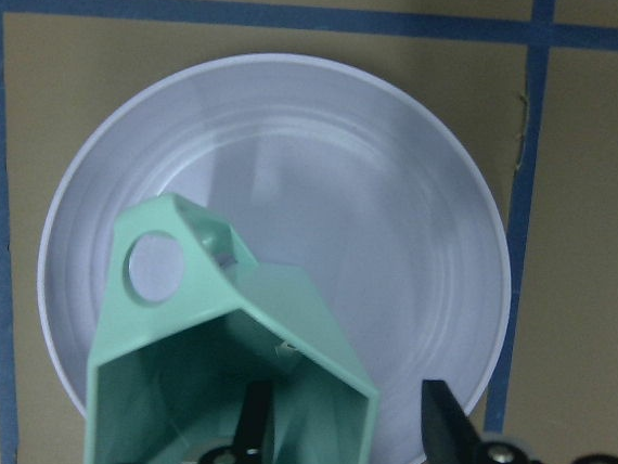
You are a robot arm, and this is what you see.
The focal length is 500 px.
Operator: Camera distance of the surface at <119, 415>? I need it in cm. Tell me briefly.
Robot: Roughly 14.6 cm.
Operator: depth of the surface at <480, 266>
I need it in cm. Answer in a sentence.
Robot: It's roughly 21.9 cm from the lens.
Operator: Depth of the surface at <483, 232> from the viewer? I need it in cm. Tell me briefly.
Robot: 21.6 cm or so.
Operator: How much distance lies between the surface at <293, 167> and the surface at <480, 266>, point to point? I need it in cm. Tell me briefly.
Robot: 9.3 cm or so.
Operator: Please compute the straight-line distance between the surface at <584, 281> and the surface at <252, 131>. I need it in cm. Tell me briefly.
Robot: About 17.0 cm apart.
